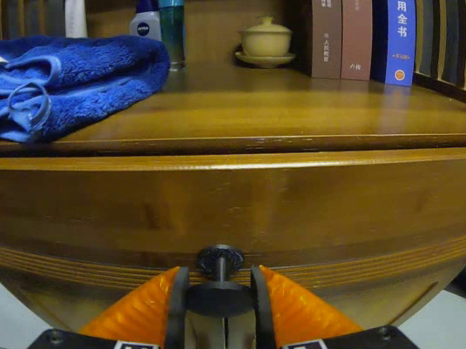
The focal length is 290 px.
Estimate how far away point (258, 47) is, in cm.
35.6
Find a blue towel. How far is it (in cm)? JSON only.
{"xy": [9, 99], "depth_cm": 12.1}
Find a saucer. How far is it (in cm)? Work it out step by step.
Location: (268, 63)
Endpoints: (238, 58), (290, 61)
Apparent span = √((290 − 238)² + (61 − 58)²) = 52 px
Actual span ≈ 7.1 cm
Depth = focal length × actual span ÷ apparent span = 290 × 7.1 ÷ 52 = 39.6 cm
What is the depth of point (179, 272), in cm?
13.1
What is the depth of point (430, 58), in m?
0.269
